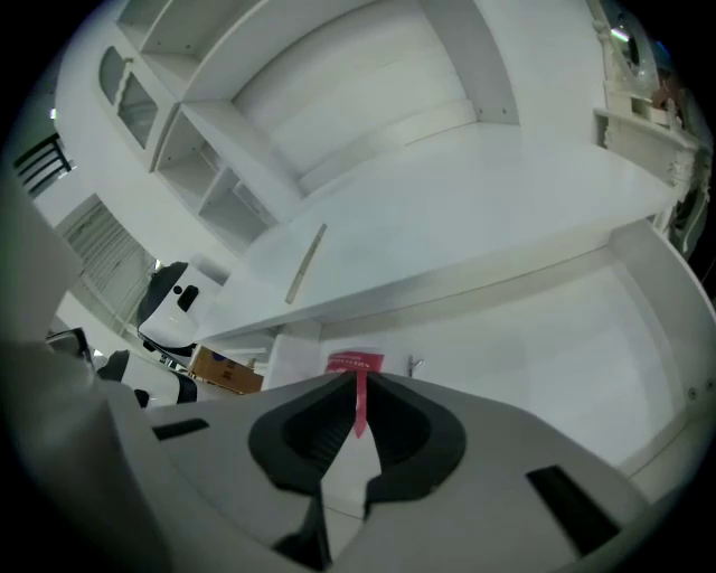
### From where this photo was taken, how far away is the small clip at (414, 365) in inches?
7.8 inches

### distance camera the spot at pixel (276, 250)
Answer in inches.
13.7 inches

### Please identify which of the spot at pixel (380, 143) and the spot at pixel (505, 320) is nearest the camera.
the spot at pixel (505, 320)

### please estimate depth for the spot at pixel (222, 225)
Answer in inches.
20.9 inches

